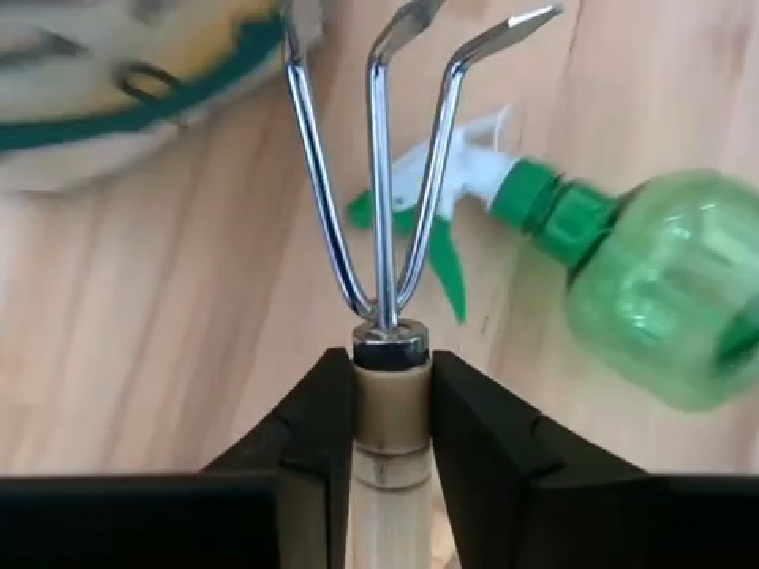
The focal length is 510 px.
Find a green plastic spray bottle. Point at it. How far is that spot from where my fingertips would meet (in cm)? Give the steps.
Where the fingertips would meet: at (393, 378), depth ≈ 11.0 cm
Green plastic spray bottle: at (701, 266), depth ≈ 18.6 cm
Ahead = object depth − fingertip depth = 18.6 − 11.0 = 7.6 cm
Right of the fingertips ≈ 12.0 cm
Down from the fingertips ≈ -2.7 cm
Total distance = √(ahead² + right² + down²) = √(7.6² + 12.0² + (-2.7)²) = 14.5 cm
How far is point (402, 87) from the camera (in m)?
0.251
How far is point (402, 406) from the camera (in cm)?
9.5
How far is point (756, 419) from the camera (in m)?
0.255
